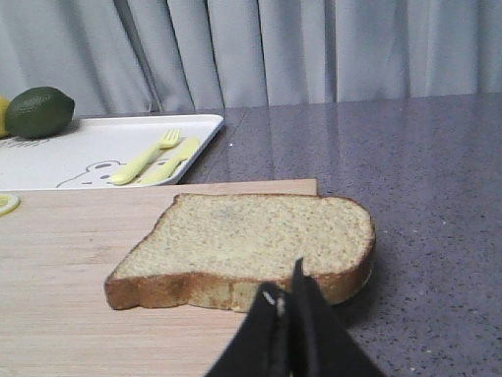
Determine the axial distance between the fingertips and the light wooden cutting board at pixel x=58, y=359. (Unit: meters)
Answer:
0.088
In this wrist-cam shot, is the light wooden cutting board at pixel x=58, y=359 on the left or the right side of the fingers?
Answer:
left
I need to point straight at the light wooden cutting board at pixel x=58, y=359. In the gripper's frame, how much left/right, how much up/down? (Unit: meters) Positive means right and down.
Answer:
(-0.108, 0.087)
